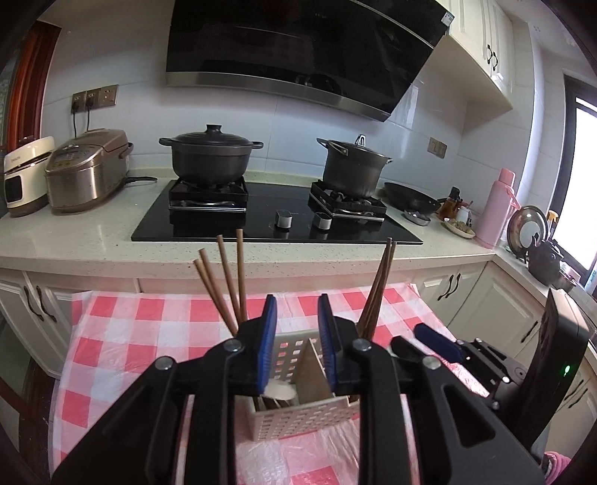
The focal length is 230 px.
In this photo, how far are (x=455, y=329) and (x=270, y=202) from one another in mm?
1206

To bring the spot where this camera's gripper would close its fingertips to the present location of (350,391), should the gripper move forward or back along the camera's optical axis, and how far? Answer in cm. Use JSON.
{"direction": "back", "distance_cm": 6.3}

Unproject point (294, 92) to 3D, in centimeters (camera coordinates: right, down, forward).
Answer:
(-1.0, -56.5, 71.5)

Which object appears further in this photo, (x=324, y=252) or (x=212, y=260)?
(x=324, y=252)

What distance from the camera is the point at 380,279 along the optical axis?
24.6cm

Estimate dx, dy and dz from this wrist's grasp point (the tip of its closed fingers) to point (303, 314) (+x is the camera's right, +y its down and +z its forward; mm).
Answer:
(13, 105, 323)

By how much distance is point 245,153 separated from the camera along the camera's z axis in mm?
563

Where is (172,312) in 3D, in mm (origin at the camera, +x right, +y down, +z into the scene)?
(-240, 127, 381)

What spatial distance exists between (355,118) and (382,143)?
0.199 metres

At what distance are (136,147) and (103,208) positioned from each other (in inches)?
14.64

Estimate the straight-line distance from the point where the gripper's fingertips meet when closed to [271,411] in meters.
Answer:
0.100

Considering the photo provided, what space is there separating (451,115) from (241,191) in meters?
1.362

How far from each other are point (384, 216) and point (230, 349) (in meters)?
0.768

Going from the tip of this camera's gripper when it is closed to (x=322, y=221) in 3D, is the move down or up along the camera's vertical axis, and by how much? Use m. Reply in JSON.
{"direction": "up", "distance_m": 0.093}

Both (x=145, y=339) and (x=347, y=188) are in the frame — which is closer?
(x=145, y=339)

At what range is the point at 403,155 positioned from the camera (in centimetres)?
108.4

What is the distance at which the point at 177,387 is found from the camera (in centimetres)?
6.0

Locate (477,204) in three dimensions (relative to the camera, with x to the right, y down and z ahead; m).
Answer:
(1.110, -0.255, 1.087)

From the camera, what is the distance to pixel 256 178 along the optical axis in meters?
0.919

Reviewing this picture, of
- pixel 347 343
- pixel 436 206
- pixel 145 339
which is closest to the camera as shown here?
pixel 347 343

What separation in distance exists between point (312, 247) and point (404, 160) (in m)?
0.941

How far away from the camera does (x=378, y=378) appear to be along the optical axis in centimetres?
6.3

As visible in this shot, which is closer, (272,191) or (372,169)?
(372,169)

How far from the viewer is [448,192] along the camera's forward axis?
1320 millimetres

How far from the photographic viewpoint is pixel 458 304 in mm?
959

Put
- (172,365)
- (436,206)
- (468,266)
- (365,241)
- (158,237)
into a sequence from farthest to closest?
(436,206)
(468,266)
(365,241)
(158,237)
(172,365)

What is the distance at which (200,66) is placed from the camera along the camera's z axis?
0.542 metres
